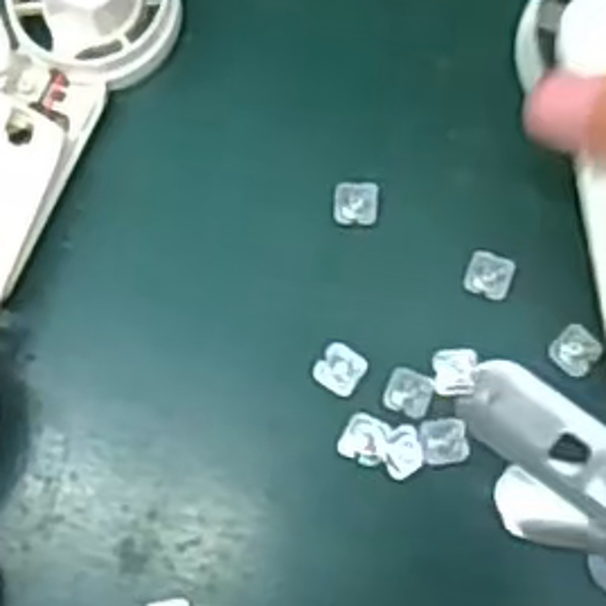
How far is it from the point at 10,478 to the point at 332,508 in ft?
0.25

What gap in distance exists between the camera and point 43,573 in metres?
0.29

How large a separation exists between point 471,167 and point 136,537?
0.377 feet

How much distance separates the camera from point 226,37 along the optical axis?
1.042 ft

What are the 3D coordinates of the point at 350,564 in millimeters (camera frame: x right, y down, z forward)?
(10, 58, 292)

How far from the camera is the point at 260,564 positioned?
0.29m

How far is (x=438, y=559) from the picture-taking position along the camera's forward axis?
29.2cm

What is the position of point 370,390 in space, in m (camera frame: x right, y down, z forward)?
(0.015, 0.020, 0.298)

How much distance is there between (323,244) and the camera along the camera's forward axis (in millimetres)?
305

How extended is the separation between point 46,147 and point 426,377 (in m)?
0.10

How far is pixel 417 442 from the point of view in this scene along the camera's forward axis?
295 mm

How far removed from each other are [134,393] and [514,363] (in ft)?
0.29

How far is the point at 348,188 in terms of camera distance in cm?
30.7

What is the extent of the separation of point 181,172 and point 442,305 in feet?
0.23

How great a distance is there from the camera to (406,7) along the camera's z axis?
31.8 centimetres

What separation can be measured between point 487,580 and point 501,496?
1.8 cm

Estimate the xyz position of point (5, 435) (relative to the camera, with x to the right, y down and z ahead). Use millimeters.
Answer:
(-70, 31, 310)

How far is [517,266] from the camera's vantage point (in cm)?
30.2
